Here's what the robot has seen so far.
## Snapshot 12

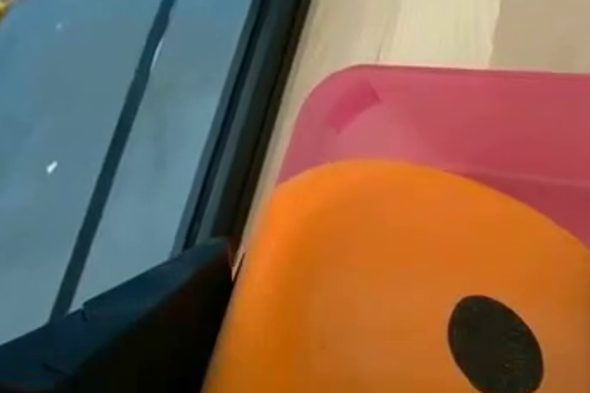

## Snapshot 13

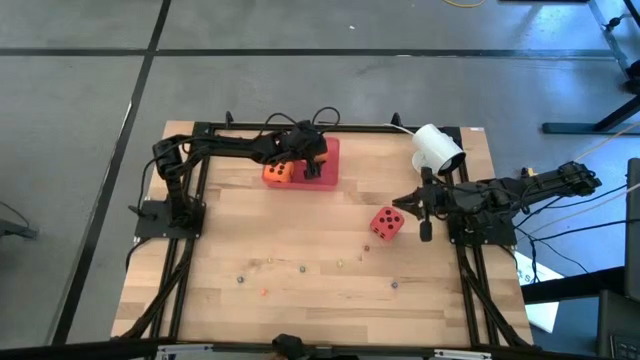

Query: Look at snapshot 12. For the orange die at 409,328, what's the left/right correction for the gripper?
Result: My estimate is 0.3 centimeters left.
